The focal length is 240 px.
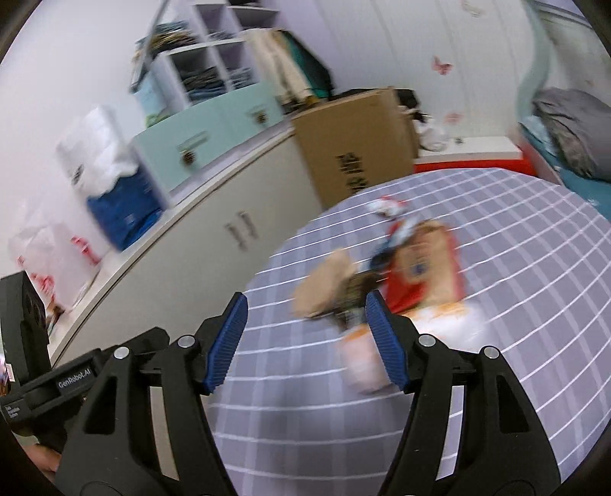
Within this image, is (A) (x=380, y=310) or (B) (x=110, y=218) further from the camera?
(B) (x=110, y=218)

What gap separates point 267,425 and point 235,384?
0.063 metres

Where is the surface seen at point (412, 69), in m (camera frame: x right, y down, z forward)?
(0.660, -1.034, 1.087)

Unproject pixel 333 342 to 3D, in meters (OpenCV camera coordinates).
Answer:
(0.026, 0.102, 0.208)

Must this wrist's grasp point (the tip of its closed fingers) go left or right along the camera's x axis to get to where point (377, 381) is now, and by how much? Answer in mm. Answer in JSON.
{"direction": "right", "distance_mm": 50}

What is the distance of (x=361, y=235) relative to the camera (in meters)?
0.325

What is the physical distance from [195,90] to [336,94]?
3.119 ft

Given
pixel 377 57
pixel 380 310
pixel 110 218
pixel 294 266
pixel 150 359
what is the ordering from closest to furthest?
pixel 150 359
pixel 380 310
pixel 294 266
pixel 110 218
pixel 377 57

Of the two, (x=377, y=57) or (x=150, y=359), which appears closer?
(x=150, y=359)

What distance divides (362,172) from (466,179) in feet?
2.294

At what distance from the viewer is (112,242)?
0.633m

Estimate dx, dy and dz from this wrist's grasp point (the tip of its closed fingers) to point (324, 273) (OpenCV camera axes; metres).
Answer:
(0.018, 0.006, 0.130)

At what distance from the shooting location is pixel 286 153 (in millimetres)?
1017

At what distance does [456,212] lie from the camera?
0.916ft

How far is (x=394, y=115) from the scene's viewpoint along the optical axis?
33.86 inches

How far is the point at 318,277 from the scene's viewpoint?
261 mm

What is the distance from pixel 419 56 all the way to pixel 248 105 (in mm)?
1082

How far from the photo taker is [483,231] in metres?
0.231

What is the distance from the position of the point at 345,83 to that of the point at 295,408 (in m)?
1.684

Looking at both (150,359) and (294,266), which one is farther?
(294,266)

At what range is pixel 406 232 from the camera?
8.06 inches

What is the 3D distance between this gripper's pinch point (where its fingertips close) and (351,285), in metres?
0.114

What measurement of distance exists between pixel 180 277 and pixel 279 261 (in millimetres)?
454

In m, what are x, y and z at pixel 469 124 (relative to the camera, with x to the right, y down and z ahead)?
(1.050, -0.720, 1.129)

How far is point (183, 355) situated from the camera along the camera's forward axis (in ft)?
0.208

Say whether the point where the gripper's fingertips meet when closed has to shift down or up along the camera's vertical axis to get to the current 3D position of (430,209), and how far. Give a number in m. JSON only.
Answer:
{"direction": "up", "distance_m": 0.075}

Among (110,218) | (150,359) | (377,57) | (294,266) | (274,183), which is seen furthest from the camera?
(377,57)
